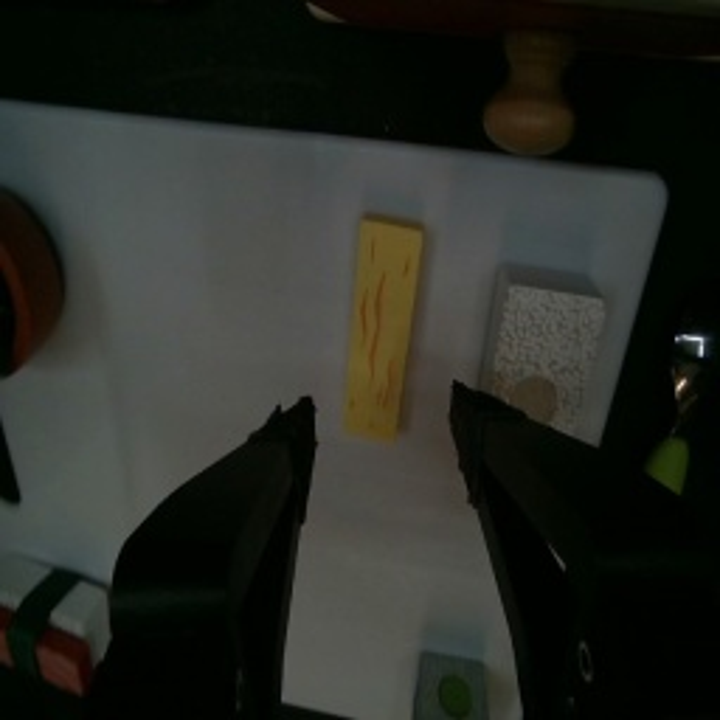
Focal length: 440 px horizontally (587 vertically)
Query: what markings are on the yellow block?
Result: wavy orange-brown streaks
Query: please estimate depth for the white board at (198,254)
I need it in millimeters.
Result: It's roughly 207 mm from the lens.
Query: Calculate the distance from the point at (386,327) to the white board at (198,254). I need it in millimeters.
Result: Roughly 93 mm.
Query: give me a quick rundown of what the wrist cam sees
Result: A dimly lit view looking down at a white board with several toy-like blocks on or near it, including a yellow one, a speckled one and a grey one with a green spot. Two dark gripper fingers reach in from the bottom, and a rounded wooden knob or handle shows at the top. Part of a round brown object is visible at the left edge.
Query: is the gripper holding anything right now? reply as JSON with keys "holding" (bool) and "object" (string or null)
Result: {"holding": false, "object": null}
